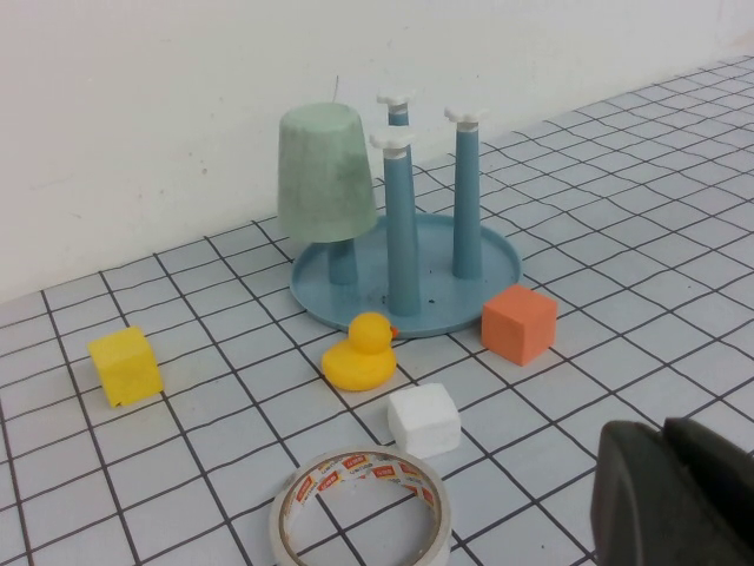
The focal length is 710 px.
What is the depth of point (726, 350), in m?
0.498
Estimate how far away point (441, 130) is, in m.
0.838
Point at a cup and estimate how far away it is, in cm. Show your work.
Location: (324, 171)
Edges: (317, 104), (330, 241)
Size in the image = √((330 - 317)² + (241 - 104)²) = 138 px
Real size ≈ 10.5 cm
Distance from the camera = focal length · real size / size in the image = 710 · 10.5 / 138 = 54.0 cm
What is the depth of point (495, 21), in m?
0.815
